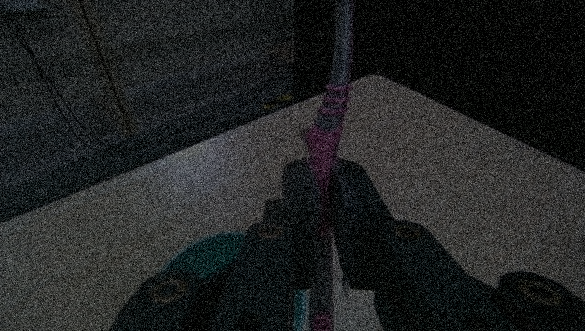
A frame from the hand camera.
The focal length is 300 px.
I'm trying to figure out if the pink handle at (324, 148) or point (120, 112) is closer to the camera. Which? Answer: the pink handle at (324, 148)
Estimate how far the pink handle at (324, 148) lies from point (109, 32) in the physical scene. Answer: ~1.410 meters
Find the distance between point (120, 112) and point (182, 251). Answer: ~1.463 meters
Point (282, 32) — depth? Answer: ~1.877 meters
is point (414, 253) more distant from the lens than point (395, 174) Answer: no
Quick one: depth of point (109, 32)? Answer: ~1.180 meters
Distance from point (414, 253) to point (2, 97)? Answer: ~1.452 meters
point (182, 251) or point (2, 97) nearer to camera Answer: point (182, 251)
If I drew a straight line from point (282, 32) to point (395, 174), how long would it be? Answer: ~1.720 meters
